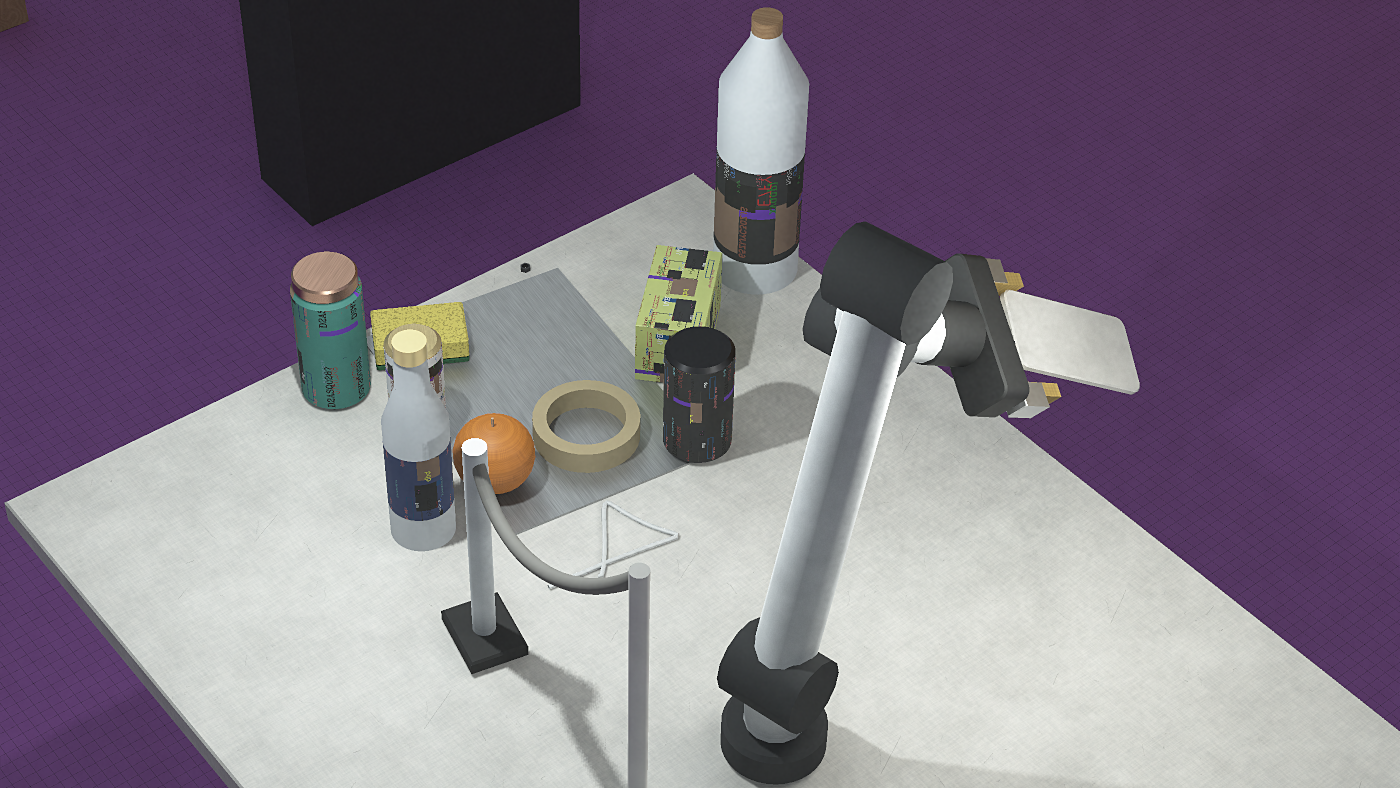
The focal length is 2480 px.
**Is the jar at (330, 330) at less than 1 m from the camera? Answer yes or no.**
No.

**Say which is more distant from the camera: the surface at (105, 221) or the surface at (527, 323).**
surface at (105, 221)

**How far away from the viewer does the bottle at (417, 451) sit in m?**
2.18

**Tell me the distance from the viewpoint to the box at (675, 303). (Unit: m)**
2.42

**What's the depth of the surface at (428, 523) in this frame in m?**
2.25

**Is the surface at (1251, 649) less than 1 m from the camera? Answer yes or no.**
No.

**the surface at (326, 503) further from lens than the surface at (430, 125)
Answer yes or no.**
No.

